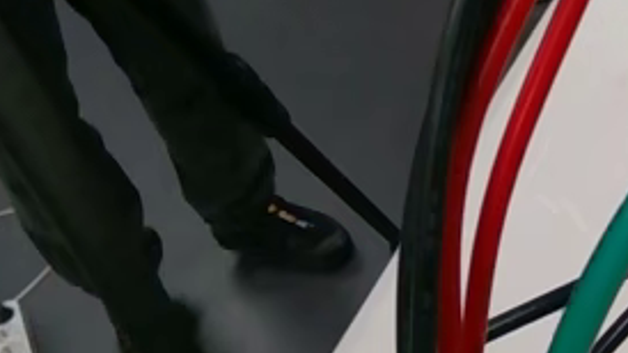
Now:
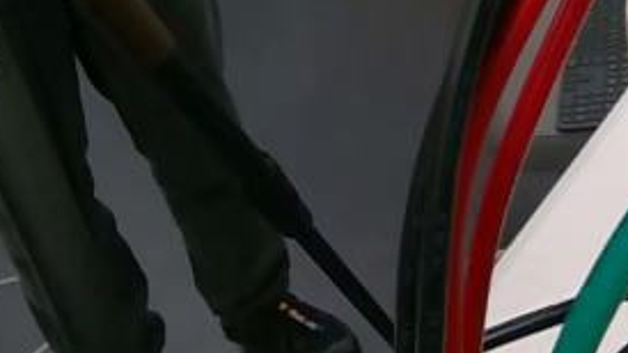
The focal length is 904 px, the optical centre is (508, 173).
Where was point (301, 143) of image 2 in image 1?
[268, 50]
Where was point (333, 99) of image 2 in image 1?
[294, 3]
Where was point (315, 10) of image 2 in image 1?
out of view
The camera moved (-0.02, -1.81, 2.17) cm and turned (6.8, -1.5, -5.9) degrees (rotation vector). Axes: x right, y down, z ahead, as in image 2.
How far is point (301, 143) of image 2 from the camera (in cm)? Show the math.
Match in image 1: (268, 50)
Lens distortion: small
With the camera's turn undone = (268, 50) rotated by (-6.8, 1.5, 5.9) degrees = (304, 136)
Shift in y = 136 − 143 = -7 px, too small to triangulate
Estimated depth ≈ 191.7 cm
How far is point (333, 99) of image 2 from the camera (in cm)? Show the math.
Match in image 1: (294, 3)
Lens distortion: small
With the camera's turn undone = (294, 3) rotated by (-6.8, 1.5, 5.9) degrees = (335, 93)
Shift in y = 93 − 99 = -6 px, too small to triangulate
Estimated depth ≈ 205.0 cm
